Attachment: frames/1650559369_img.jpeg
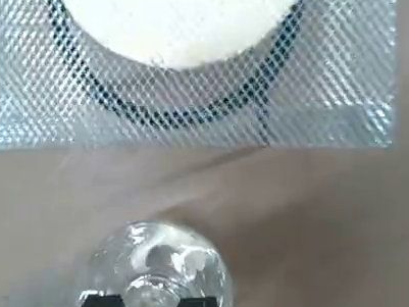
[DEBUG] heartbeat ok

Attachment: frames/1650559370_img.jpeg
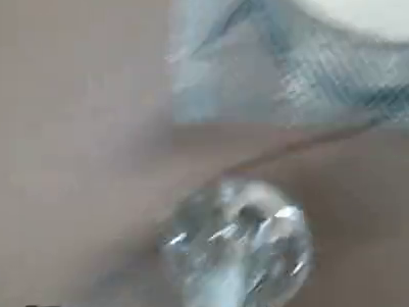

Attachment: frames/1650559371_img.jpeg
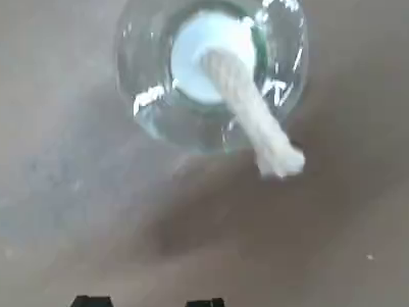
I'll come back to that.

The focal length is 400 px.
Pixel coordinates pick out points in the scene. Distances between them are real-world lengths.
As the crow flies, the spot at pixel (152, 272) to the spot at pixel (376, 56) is 0.16 meters.
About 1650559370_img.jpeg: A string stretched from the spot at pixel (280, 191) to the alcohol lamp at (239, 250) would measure 0.05 meters.
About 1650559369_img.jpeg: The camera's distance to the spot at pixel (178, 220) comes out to 0.26 meters.
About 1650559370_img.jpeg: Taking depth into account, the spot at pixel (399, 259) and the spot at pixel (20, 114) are 0.26 meters apart.
